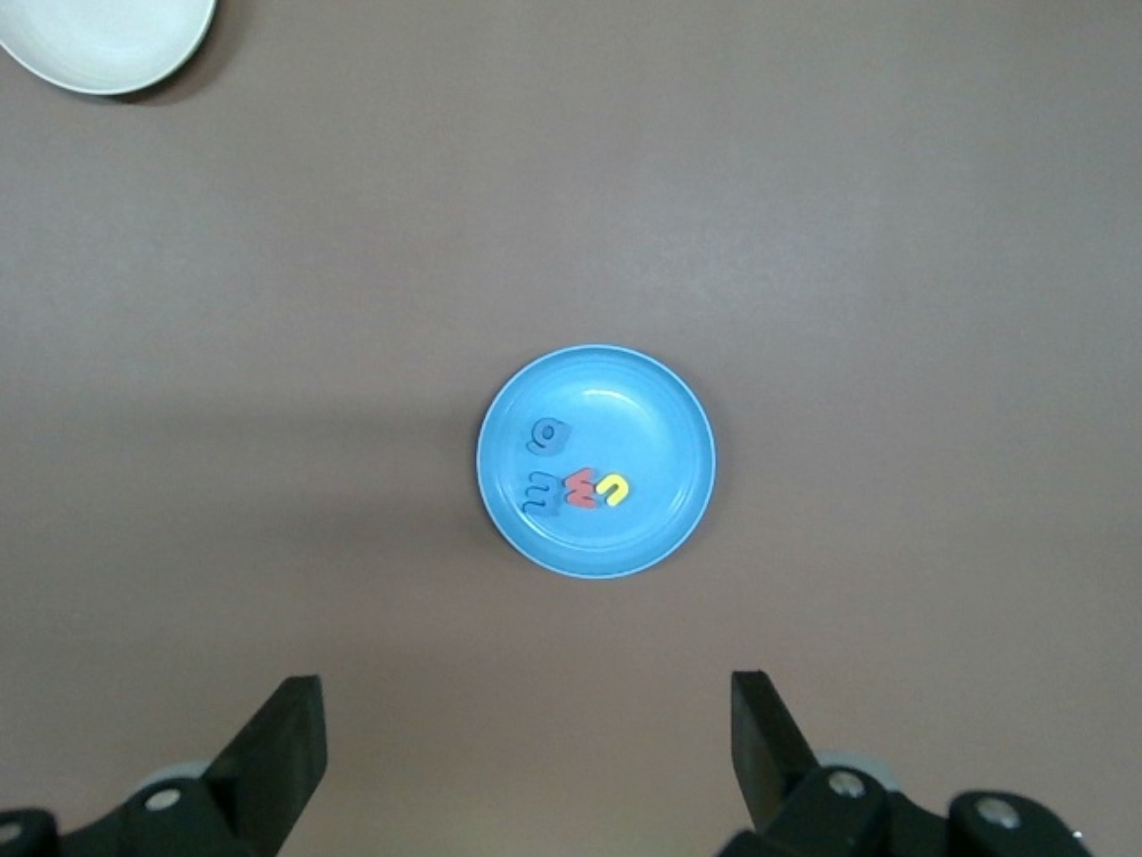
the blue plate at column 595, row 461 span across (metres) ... 0.197
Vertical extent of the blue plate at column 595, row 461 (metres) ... 0.017
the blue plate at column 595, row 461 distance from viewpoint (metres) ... 0.587
